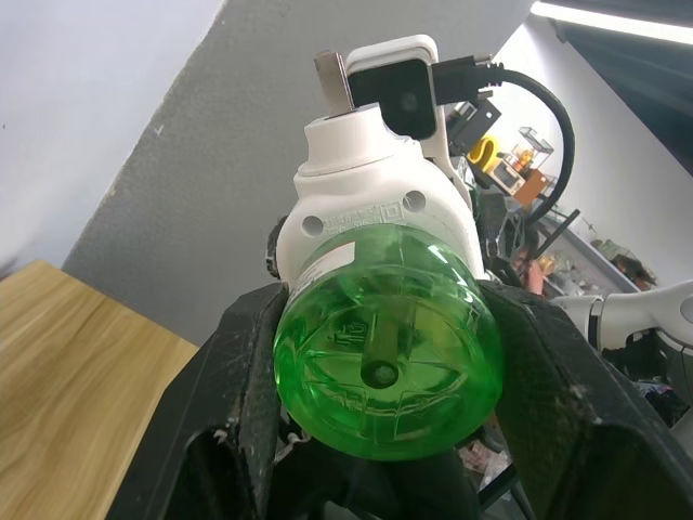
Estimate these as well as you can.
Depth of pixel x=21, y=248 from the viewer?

46 centimeters

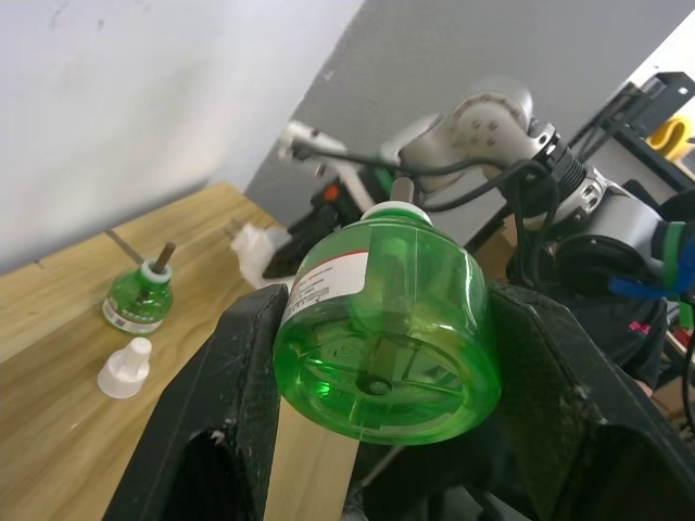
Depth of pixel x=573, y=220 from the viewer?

31 centimeters

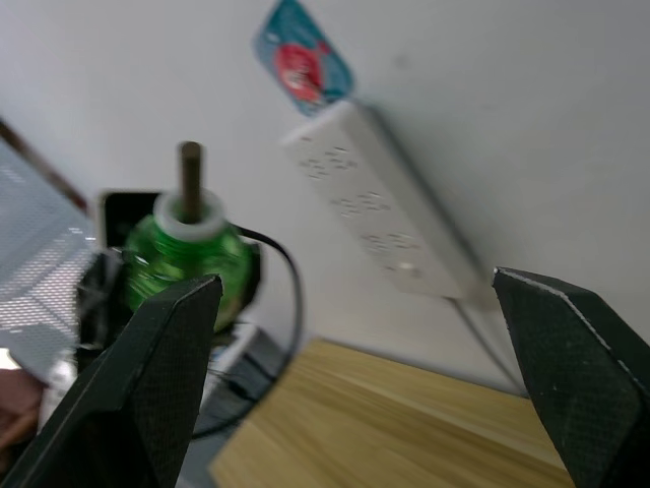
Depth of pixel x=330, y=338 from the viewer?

67 centimeters

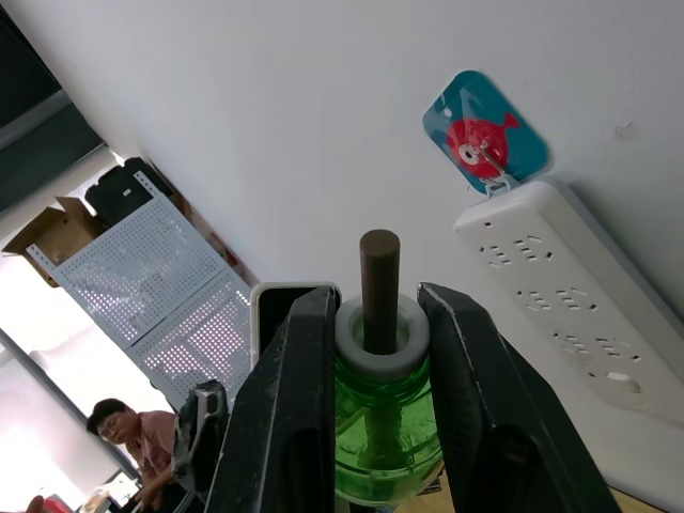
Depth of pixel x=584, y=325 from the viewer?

25 centimeters

